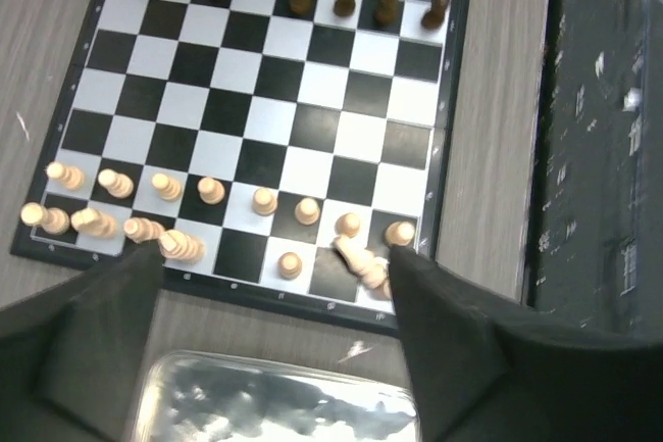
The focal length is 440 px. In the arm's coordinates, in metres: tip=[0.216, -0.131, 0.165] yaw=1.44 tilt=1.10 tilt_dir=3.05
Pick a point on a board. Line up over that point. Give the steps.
Board: pixel (243, 94)
Going straight down, the gripper lands at: (291, 274)
Gap right in the picture ≈ -0.034 m
Gap up in the picture ≈ 0.126 m
Picture right, in the arm's axes = (cos(yaw), sin(yaw)) = (cos(1.44), sin(1.44)) = (0.130, 0.991)
Picture up, in the arm's axes = (-sin(yaw), cos(yaw)) = (-0.991, 0.130)
Move = gap right × picture right + gap up × picture up = -0.034 × (0.130, 0.991) + 0.126 × (-0.991, 0.130) = (-0.129, -0.017) m
Target = tip + move = (0.216, -0.131) + (-0.129, -0.017) = (0.087, -0.148) m
Distance to move = √((-0.129)² + (-0.017)²) = 0.130 m
Lined up to begin with (within 0.02 m)? 0.130 ≥ 0.02, so no
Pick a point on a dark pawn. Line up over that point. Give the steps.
Dark pawn: pixel (435, 15)
Going straight down, the gripper lands at: (291, 274)
Gap right in the picture ≈ 0.101 m
Gap up in the picture ≈ 0.176 m
Picture right, in the arm's axes = (cos(yaw), sin(yaw)) = (cos(1.44), sin(1.44)) = (0.130, 0.991)
Picture up, in the arm's axes = (-sin(yaw), cos(yaw)) = (-0.991, 0.130)
Move = gap right × picture right + gap up × picture up = 0.101 × (0.130, 0.991) + 0.176 × (-0.991, 0.130) = (-0.161, 0.123) m
Target = tip + move = (0.216, -0.131) + (-0.161, 0.123) = (0.055, -0.008) m
Distance to move = √((-0.161)² + 0.123²) = 0.203 m
Lined up to begin with (within 0.02 m)? 0.203 ≥ 0.02, so no
